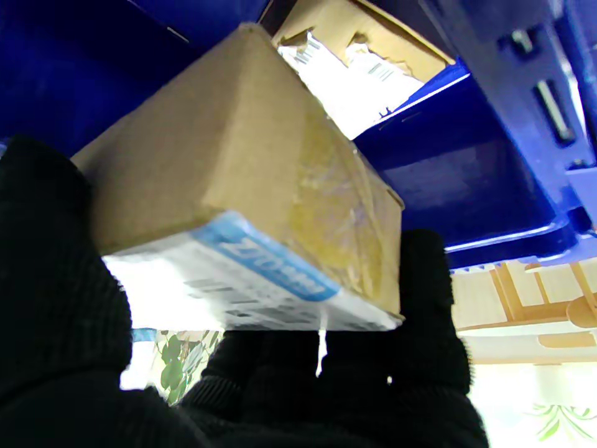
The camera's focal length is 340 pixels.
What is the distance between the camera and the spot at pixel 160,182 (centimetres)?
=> That's 6.8 centimetres.
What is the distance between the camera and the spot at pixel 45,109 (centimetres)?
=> That's 16.0 centimetres.
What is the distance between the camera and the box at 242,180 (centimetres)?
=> That's 6.1 centimetres.
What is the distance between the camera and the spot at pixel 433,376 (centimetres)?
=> That's 10.1 centimetres.
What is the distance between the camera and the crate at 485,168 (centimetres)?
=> That's 23.9 centimetres.
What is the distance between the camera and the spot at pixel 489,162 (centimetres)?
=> That's 23.9 centimetres.
